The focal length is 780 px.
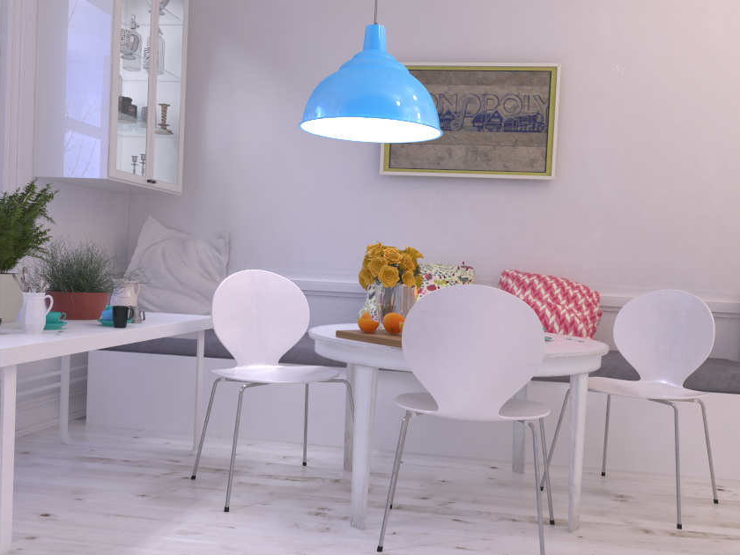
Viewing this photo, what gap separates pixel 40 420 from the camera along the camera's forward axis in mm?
3933

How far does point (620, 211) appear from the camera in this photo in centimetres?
423

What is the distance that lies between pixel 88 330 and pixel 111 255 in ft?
6.70

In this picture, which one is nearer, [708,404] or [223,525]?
[223,525]

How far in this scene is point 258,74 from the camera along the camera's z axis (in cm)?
462

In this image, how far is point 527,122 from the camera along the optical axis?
4.26 meters

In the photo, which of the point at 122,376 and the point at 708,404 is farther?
the point at 122,376

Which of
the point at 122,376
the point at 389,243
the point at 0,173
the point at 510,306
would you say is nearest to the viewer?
the point at 510,306

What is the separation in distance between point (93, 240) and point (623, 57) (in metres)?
3.08

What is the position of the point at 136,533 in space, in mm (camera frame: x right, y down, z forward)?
(-739, 813, 2491)

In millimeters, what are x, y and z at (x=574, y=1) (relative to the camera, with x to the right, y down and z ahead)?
(1120, -1509, 4269)

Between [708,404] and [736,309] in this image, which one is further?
[736,309]

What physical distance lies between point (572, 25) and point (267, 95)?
1.77 meters

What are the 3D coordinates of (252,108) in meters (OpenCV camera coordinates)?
(-0.69, -0.99, 4.63)

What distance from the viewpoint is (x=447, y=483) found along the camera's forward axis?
320 centimetres

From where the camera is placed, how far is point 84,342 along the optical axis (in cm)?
249

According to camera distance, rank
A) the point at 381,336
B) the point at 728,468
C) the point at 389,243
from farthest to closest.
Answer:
the point at 389,243, the point at 728,468, the point at 381,336

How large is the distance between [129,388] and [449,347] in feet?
7.30

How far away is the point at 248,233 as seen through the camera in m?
4.64

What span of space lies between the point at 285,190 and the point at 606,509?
258cm

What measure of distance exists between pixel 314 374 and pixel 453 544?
3.03 ft

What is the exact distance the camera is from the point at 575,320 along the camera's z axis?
12.6ft

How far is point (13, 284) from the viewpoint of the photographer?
2.81 meters
